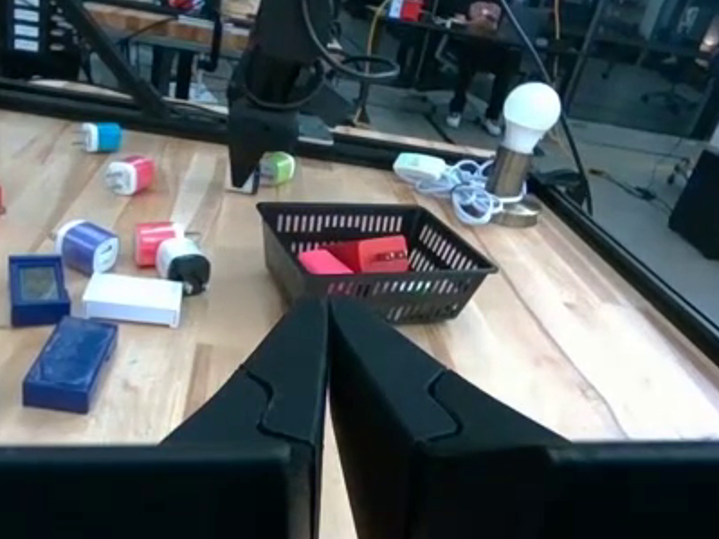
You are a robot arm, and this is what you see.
Q: Which way should the gripper move sideways to bump into the white rectangle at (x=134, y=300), left or right, from the camera's view?
A: Left.
Q: To blur out the white rectangle for privacy, which half of the image can stay sharp, right or left?
A: Right.
Q: If the blue clock were dragged vertically to the bottom of the photo, would the bottom-right quarter contain it?
A: No.
Q: Scanning the camera image from right to left, does the blue clock show up earlier than the gripper?
A: No.
